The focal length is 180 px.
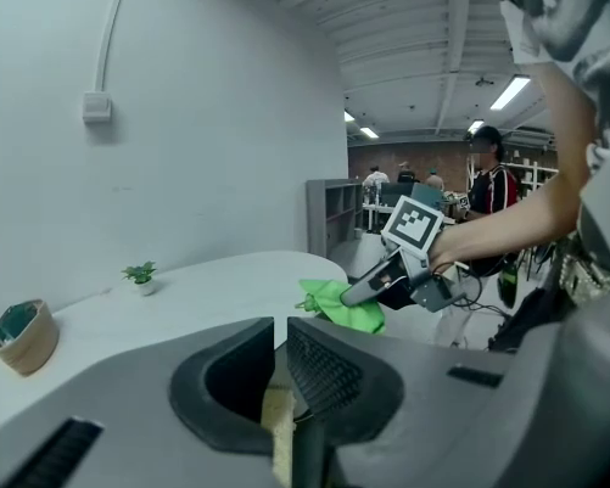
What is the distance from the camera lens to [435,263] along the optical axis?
245 mm

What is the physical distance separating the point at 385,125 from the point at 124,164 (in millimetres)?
5409

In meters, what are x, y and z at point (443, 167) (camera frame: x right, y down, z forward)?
(3.825, -1.944, 4.218)

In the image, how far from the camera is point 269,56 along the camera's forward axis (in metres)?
0.74

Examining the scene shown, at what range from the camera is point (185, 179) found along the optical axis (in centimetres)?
57.0

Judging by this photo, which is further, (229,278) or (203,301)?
(229,278)

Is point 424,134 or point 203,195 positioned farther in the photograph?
point 424,134

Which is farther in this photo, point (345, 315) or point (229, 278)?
point (229, 278)

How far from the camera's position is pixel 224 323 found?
1.214 ft

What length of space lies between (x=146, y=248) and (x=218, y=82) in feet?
2.50

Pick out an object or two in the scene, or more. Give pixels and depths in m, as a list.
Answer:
- table (179,303): 0.412 m
- cloth (342,306): 0.299 m

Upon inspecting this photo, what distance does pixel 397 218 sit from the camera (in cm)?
24.5

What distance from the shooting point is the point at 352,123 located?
3769 mm

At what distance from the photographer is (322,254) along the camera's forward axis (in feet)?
4.47

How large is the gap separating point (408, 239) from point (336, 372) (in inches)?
8.42

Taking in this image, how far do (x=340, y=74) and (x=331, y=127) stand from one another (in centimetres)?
78.7

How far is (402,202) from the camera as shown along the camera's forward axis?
245 millimetres

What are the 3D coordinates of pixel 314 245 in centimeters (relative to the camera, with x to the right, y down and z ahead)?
(7.3, 1.0, 137.4)
